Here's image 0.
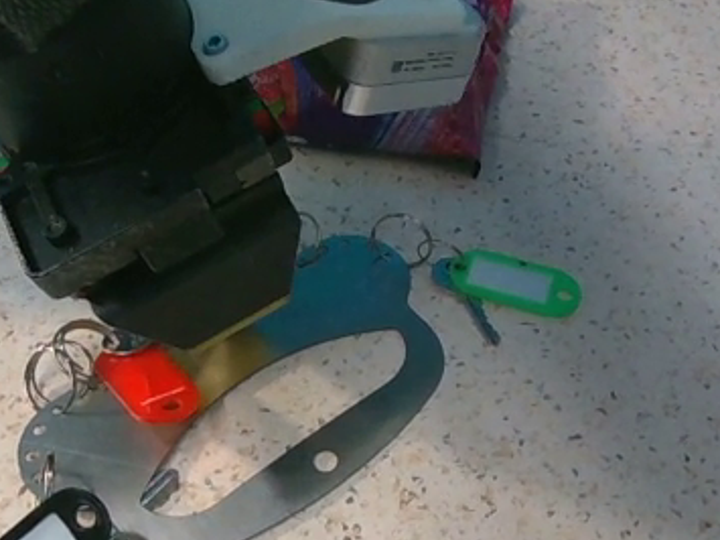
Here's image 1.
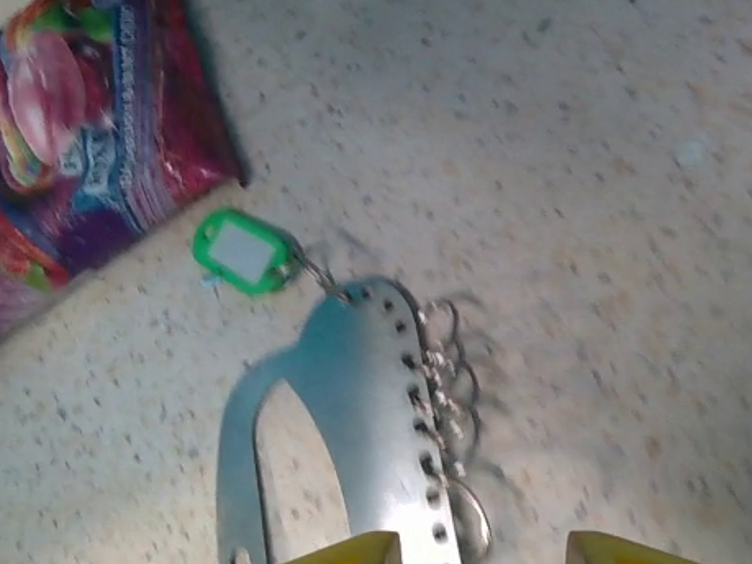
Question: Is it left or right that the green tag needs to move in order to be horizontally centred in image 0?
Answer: left

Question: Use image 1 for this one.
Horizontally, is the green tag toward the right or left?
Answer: left

